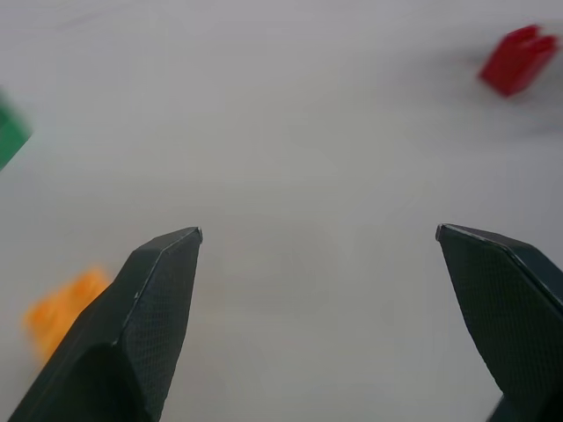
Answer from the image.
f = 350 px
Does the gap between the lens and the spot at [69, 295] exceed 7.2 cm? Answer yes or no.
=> yes
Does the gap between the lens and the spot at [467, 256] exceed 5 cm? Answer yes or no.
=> yes
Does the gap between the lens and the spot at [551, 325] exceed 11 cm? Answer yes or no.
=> no
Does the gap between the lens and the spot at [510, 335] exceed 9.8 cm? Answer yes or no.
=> no
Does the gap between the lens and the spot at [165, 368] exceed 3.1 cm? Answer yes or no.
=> yes
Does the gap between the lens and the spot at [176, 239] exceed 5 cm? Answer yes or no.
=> yes
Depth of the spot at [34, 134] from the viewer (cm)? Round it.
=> 23
